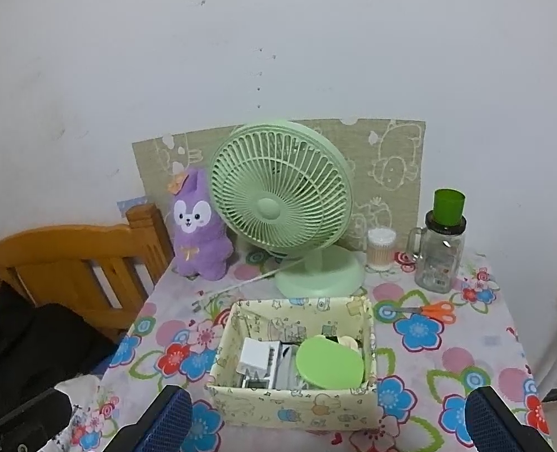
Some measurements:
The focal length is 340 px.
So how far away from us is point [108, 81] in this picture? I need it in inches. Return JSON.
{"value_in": 24.7}
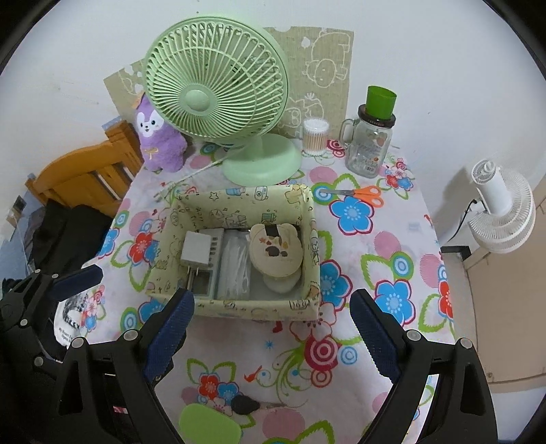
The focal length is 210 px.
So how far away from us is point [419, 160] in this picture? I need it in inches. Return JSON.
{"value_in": 19.2}
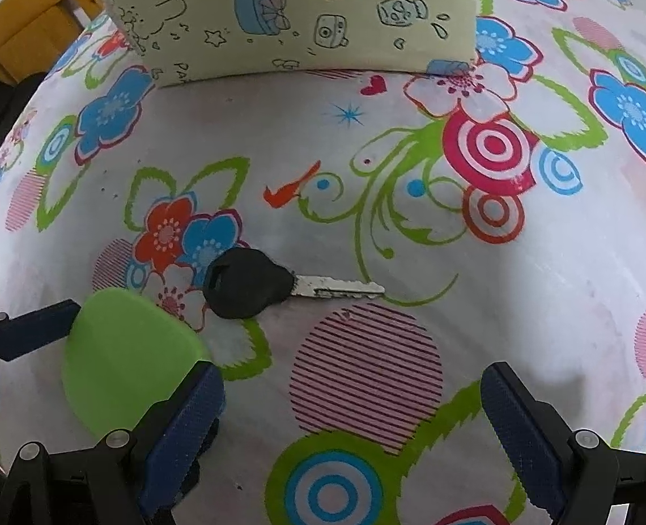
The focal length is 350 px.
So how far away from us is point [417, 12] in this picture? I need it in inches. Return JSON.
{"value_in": 5.1}
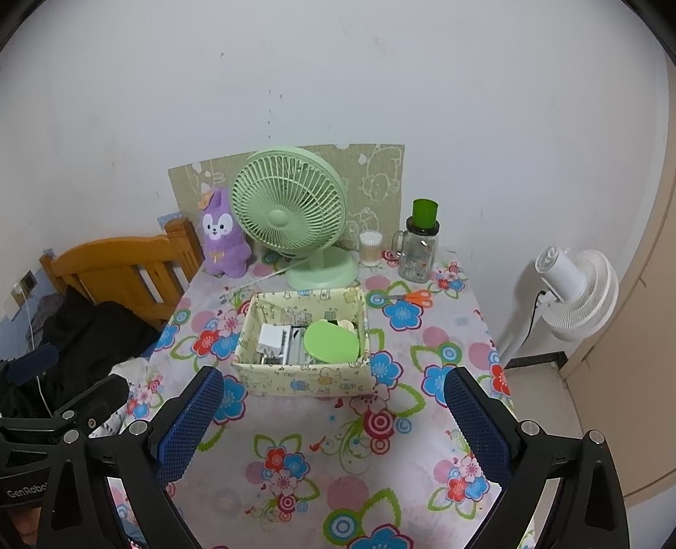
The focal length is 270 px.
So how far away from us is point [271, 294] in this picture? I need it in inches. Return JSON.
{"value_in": 18.4}
